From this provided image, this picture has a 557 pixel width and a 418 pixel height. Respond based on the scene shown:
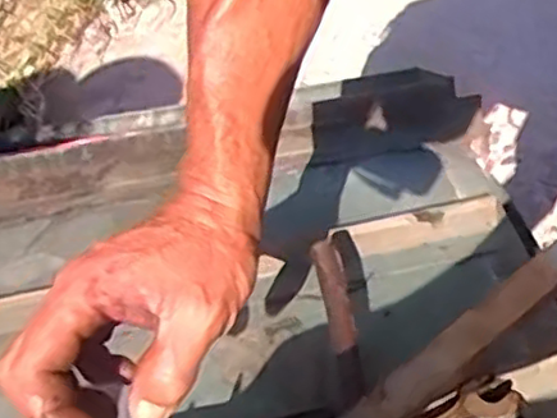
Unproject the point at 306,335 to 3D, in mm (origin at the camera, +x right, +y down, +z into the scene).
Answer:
(23, 97, 617)

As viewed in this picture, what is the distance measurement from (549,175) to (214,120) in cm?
85.8

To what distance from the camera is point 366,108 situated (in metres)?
0.888

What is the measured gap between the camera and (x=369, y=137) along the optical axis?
85.6cm

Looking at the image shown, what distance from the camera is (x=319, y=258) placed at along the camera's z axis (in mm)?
550

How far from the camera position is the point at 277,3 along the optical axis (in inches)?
15.75

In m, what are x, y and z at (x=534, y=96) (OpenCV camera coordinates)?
(0.439, -0.193, 1.307)

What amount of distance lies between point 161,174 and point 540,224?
0.536 m

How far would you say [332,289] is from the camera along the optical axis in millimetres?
536

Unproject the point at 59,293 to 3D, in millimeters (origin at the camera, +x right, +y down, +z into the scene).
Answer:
(-93, 36, 370)

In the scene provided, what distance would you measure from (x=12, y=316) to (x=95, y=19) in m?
1.068

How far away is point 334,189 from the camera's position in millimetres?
816

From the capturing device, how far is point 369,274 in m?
0.671

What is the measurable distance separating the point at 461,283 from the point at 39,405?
37.8 cm

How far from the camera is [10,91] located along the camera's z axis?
161.6 centimetres

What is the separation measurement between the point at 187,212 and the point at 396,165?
0.458 m

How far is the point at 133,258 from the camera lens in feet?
1.229
